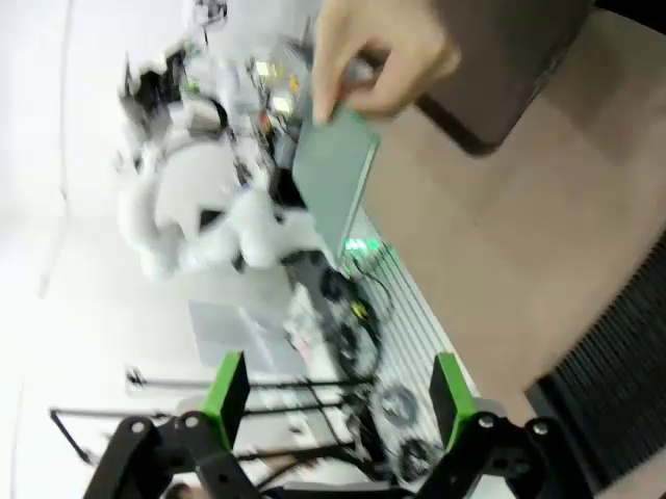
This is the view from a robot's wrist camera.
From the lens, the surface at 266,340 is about 1.30 meters away.
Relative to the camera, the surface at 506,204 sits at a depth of 0.53 meters.
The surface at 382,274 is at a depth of 1.08 meters.
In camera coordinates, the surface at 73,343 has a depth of 2.30 meters.
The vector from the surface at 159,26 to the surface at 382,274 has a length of 2.81 meters.
